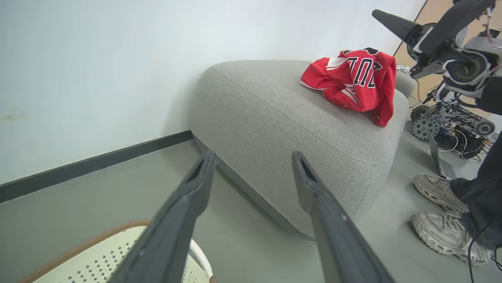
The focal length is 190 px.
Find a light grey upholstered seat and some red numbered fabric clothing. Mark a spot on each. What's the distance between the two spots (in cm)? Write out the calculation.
Light grey upholstered seat: at (274, 118), depth ≈ 41.9 cm
Red numbered fabric clothing: at (352, 79), depth ≈ 39.7 cm
Offset across the image ≈ 18.3 cm
Depth offset = 41.9 - 39.7 = 2.2 cm
Distance = √(offset across the image² + depth offset²) = √(18.3² + 2.2²) = 18.4 cm
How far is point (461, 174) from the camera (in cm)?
116.3
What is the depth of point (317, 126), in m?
0.398
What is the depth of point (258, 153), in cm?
45.3
